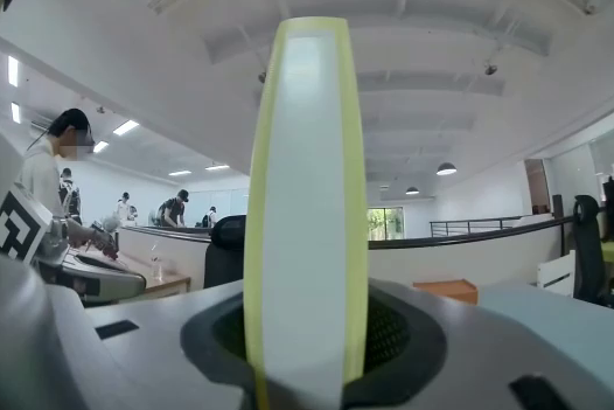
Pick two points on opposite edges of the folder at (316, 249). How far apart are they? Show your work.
True size ≈ 4.8 cm
Opposite edges: (245, 249), (367, 249)
Size in the image = 367 − 245 = 122 px
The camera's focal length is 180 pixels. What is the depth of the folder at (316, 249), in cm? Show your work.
Distance = focal length × true size ÷ size in the image = 180 × 4.8 ÷ 122 = 7.1 cm
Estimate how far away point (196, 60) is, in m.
1.97
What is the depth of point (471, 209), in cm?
394.4
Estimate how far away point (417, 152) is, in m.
4.82
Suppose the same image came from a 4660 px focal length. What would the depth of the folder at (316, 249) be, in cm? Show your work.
Distance = focal length × true size ÷ size in the image = 4660 × 4.8 ÷ 122 = 183.3 cm
